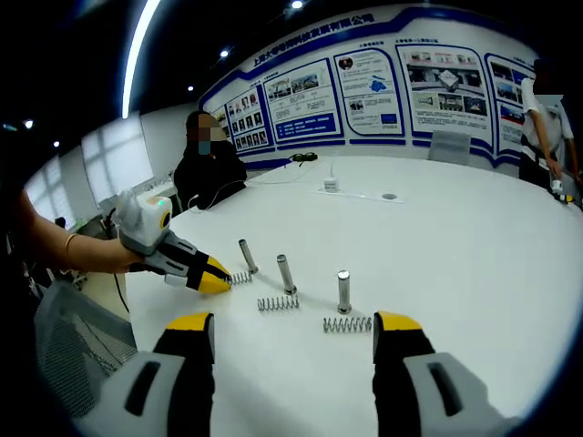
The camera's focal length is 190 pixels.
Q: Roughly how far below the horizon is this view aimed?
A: 25 degrees
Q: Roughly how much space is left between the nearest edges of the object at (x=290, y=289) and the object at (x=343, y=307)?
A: 0.064 m
